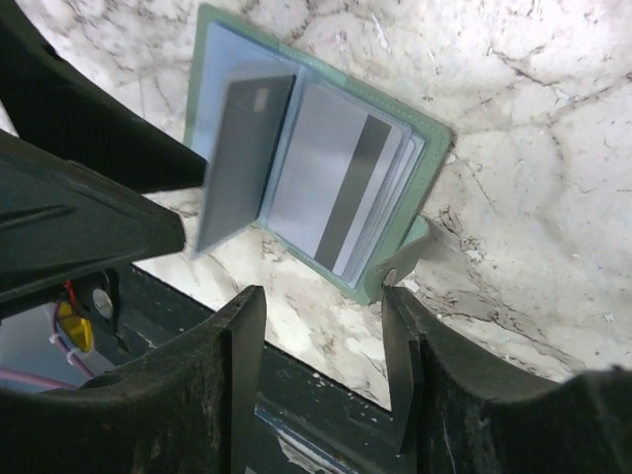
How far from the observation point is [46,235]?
15.0cm

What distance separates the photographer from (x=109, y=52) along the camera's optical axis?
1.058 ft

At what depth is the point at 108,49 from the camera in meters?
0.322

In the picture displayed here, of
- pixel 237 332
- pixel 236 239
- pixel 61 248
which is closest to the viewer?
pixel 237 332

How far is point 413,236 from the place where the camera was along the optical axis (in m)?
0.217

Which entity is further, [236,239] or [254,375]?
[236,239]

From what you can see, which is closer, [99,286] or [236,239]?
[236,239]

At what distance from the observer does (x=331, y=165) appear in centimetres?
23.4

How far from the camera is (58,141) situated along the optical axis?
0.639 ft

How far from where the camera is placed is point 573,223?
0.172 metres

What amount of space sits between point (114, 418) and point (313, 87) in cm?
20.1

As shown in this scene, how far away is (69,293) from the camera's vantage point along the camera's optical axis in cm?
45.1

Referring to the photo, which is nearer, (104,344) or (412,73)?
(412,73)

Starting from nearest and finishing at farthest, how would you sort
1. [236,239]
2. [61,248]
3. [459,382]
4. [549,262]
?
[459,382]
[61,248]
[549,262]
[236,239]

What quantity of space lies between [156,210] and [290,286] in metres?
0.135

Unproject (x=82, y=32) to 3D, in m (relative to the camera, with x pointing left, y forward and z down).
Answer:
(0.169, 0.335, -0.148)

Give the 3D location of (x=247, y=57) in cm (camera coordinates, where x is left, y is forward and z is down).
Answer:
(3.7, 24.8, -9.8)

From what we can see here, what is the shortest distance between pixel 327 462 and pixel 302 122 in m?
0.222

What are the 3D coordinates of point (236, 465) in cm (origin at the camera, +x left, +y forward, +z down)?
(1.9, 10.9, 5.5)

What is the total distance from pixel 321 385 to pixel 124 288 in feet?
0.706

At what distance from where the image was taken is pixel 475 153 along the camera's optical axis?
0.617ft

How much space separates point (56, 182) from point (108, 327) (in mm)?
328

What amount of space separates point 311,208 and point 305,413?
0.487 feet
